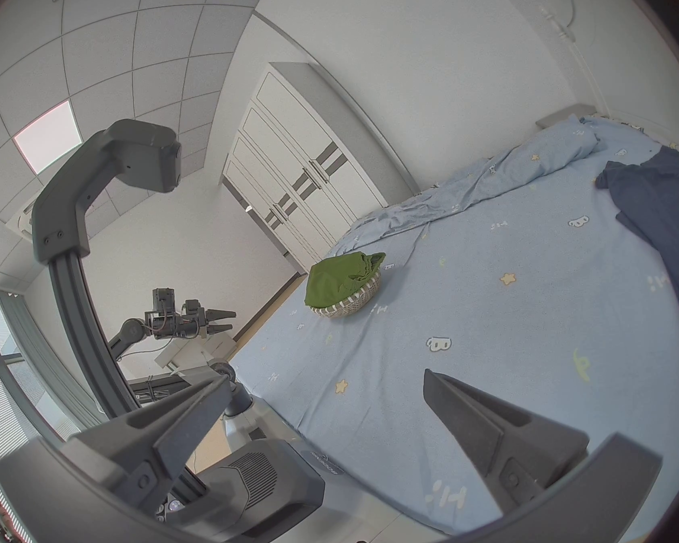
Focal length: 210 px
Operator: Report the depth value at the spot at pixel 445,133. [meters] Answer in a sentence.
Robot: The camera depth at the spot at pixel 445,133 is 1.39 meters.
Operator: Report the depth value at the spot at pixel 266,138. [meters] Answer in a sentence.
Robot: The camera depth at the spot at pixel 266,138 is 1.68 meters.
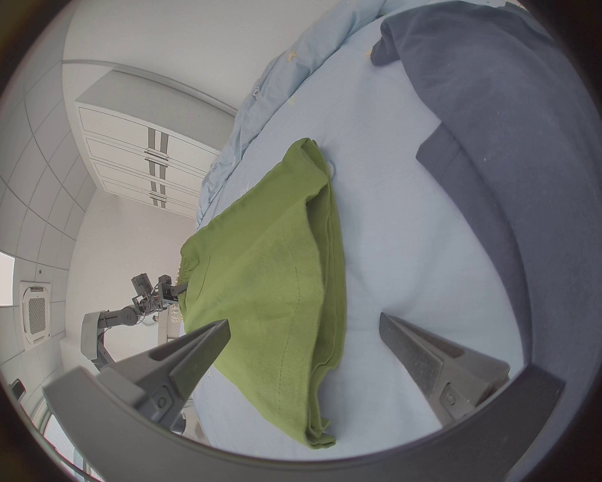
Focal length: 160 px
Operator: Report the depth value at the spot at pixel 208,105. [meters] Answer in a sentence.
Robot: The camera depth at the spot at pixel 208,105 is 1.07 meters.
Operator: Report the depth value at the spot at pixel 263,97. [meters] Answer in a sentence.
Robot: The camera depth at the spot at pixel 263,97 is 0.35 meters.
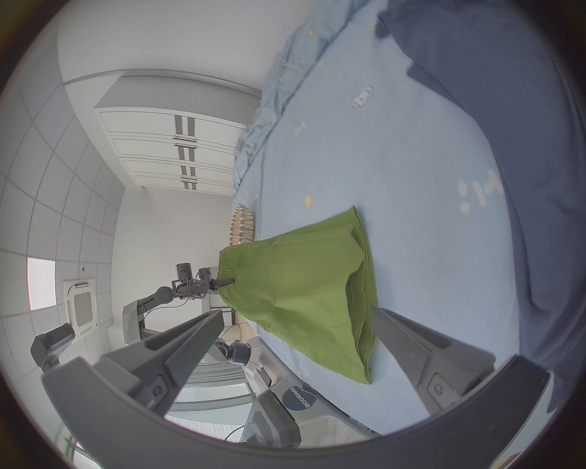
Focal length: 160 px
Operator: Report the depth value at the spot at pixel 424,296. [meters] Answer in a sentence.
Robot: The camera depth at the spot at pixel 424,296 is 0.14 meters.
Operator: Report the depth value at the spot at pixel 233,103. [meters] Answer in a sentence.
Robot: The camera depth at the spot at pixel 233,103 is 1.16 meters.
